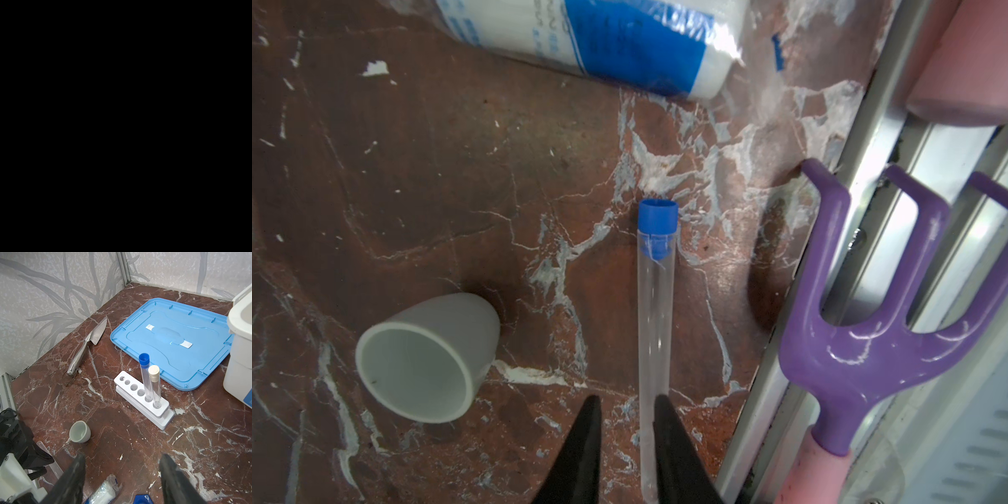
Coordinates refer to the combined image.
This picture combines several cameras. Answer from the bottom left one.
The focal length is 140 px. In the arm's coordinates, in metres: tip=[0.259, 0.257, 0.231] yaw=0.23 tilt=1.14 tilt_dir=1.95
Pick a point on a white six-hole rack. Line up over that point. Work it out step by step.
White six-hole rack: at (142, 400)
Spot straight below the gripper: (156, 481)
Gap right in the image ≈ -0.003 m
Gap up in the image ≈ 0.131 m
Image right, in the arm's axes = (cos(yaw), sin(yaw)) = (cos(0.23), sin(0.23)) = (0.974, 0.228)
Image up, in the arm's axes = (-sin(yaw), cos(yaw)) = (-0.228, 0.974)
Move = gap right × image right + gap up × image up = -0.003 × (0.974, 0.228) + 0.131 × (-0.228, 0.974) = (-0.033, 0.127) m
Target = tip + move = (0.259, 0.257) + (-0.033, 0.127) = (0.226, 0.384) m
Distance to move = √((-0.033)² + 0.127²) = 0.131 m
Lined up already (within 0.02 m)? 0.131 ≥ 0.02, so no
